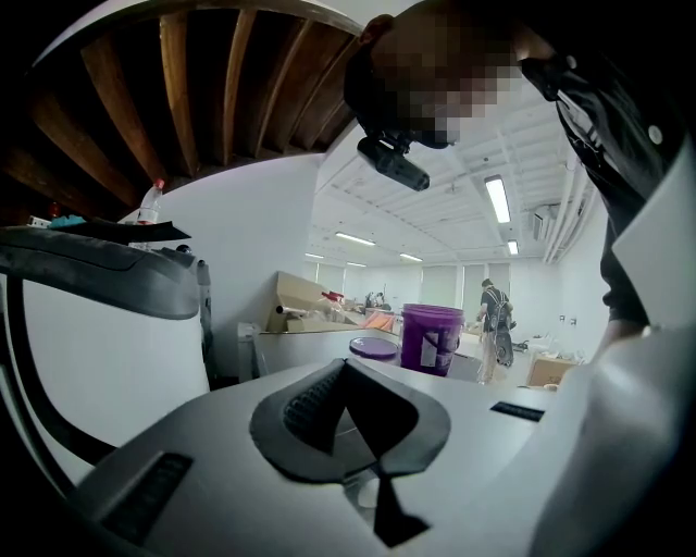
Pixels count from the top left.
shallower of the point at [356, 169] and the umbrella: Not in the image.
purple plastic bucket pixel: [433, 339]
